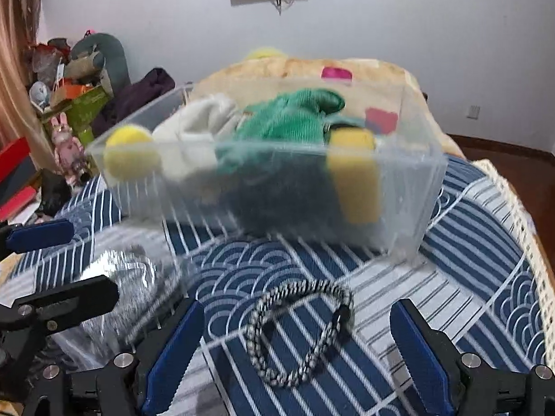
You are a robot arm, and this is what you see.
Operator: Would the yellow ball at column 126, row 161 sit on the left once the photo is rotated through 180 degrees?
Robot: no
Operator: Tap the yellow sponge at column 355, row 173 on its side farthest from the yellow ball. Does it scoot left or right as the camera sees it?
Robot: left
